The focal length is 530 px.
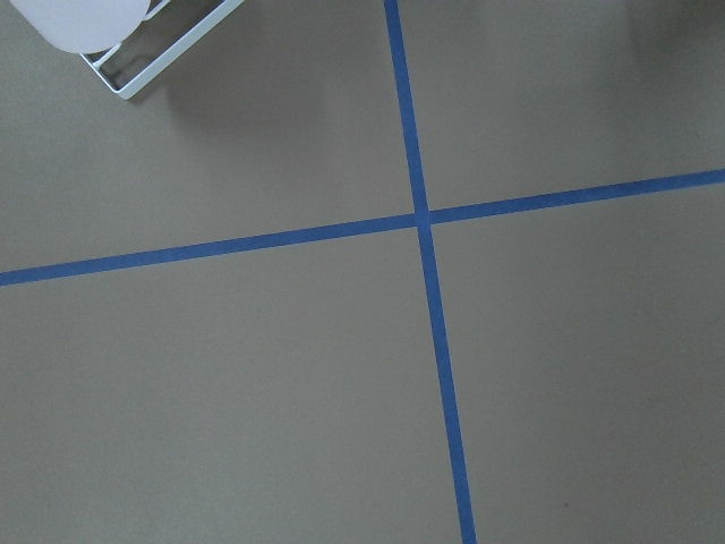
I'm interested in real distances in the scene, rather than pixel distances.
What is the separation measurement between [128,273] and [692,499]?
438 mm

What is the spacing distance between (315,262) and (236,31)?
0.18m

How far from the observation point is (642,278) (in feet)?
1.24

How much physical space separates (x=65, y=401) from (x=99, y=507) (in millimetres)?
81

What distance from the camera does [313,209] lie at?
0.38 metres

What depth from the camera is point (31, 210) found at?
38.9 centimetres

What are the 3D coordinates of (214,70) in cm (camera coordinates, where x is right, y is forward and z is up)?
(-10.9, 38.6, 15.0)

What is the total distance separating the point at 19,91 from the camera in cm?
39.1

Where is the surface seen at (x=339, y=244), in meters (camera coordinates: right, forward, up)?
(-0.017, 0.382, 0.022)

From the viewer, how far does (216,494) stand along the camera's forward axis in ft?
1.26

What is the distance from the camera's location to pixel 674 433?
0.37 metres

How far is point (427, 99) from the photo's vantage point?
38.2 cm

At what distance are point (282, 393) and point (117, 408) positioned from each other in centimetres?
12.2

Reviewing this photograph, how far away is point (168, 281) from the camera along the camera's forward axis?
0.39 meters

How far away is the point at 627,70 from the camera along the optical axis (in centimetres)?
37.8

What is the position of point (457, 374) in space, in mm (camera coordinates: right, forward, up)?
(68, 379, -72)

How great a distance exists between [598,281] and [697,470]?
0.498ft

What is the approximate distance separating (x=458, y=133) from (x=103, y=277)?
0.28 m
